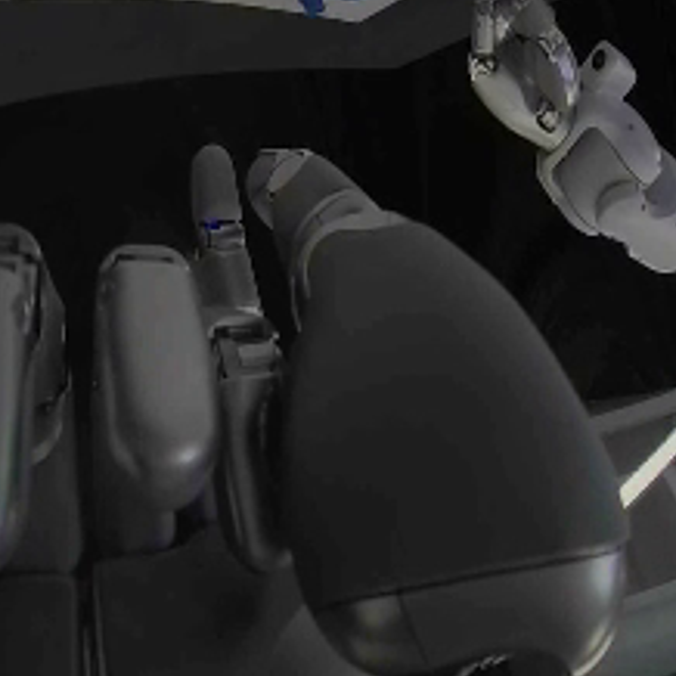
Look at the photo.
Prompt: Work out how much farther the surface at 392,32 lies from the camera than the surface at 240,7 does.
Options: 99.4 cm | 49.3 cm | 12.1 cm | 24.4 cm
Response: 24.4 cm

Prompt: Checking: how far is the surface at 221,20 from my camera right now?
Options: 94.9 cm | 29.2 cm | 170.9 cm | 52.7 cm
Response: 29.2 cm

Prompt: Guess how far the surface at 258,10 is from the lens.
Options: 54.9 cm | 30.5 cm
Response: 30.5 cm

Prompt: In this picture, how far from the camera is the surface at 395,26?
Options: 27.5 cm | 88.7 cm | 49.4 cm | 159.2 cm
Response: 49.4 cm

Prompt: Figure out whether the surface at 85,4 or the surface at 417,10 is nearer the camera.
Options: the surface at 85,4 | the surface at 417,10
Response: the surface at 85,4

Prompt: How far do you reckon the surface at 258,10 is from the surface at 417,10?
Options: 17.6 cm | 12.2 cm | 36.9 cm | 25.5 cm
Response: 25.5 cm

